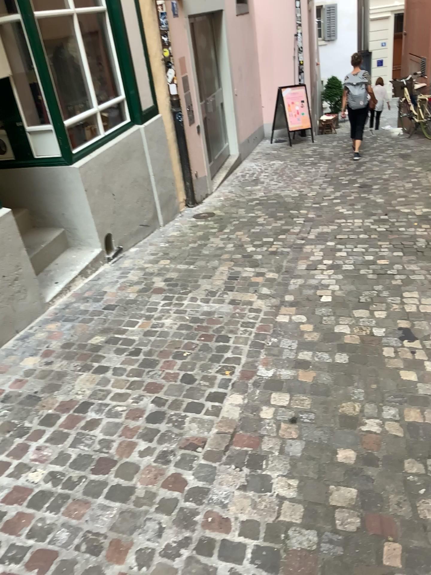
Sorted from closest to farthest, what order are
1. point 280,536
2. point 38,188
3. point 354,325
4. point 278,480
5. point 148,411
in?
point 280,536, point 278,480, point 148,411, point 354,325, point 38,188

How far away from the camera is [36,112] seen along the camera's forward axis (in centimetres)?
373

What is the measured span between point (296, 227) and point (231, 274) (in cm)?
138

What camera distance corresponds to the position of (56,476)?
195cm

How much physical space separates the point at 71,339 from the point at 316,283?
178 cm

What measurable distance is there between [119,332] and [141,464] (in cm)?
120

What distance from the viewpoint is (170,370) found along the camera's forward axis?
2.62m

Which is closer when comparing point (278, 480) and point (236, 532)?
point (236, 532)

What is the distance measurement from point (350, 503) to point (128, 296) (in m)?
2.25

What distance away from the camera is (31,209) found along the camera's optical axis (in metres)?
3.94

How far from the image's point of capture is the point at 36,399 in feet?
8.03

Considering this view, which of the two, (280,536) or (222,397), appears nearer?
(280,536)

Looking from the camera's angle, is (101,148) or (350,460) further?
(101,148)

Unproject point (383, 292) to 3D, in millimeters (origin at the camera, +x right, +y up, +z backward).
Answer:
(1165, -74, -3291)

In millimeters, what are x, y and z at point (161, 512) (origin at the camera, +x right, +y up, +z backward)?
(-194, -847, -1757)

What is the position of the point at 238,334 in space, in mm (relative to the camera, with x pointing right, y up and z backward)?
(144, -328, -2941)

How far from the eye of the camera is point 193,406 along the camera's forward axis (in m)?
2.33

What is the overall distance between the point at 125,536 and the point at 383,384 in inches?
54.6

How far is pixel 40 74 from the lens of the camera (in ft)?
11.4

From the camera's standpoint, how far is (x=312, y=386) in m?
2.40

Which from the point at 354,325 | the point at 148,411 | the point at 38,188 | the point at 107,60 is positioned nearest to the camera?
the point at 148,411

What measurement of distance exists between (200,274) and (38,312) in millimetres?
1275

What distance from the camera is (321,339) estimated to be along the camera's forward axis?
9.24 feet
